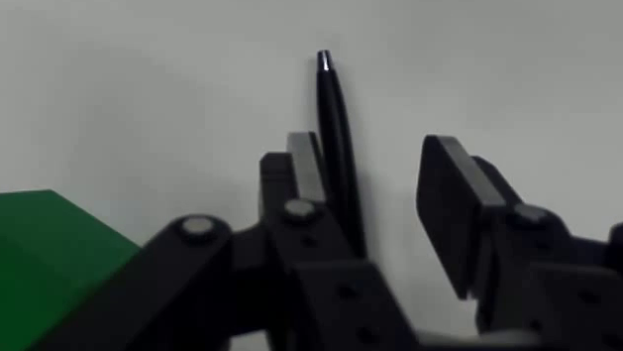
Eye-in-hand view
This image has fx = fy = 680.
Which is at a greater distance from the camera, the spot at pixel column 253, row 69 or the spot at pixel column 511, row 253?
the spot at pixel column 253, row 69
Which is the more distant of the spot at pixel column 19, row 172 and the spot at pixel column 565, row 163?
the spot at pixel column 19, row 172
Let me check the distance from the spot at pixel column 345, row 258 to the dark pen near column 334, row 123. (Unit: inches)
3.5 inches
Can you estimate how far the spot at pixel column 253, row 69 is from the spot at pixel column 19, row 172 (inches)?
3.6 inches
